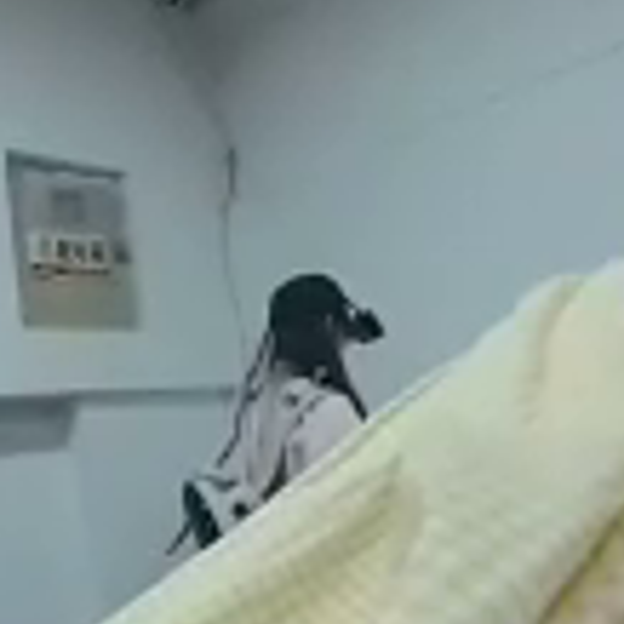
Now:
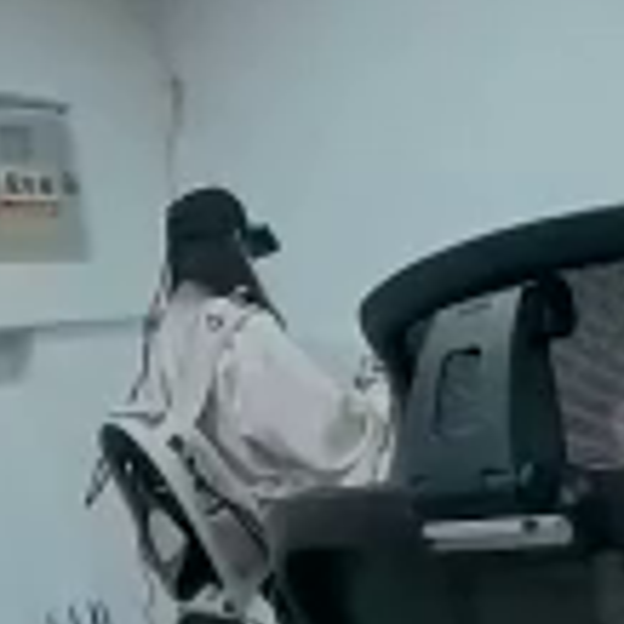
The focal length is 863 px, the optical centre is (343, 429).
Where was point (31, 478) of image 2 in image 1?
[69, 545]
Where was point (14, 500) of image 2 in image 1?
[50, 568]
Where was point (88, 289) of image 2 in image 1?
[136, 357]
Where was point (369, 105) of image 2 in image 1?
[426, 181]
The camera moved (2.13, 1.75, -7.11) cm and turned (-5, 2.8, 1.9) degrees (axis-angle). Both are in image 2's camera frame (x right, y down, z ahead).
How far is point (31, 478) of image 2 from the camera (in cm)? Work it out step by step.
In image 1: (69, 545)
Lens distortion: too large to triangulate
Depth ≈ 264.1 cm
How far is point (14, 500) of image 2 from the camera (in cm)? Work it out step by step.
In image 1: (50, 568)
Lens distortion: too large to triangulate
Depth ≈ 258.6 cm
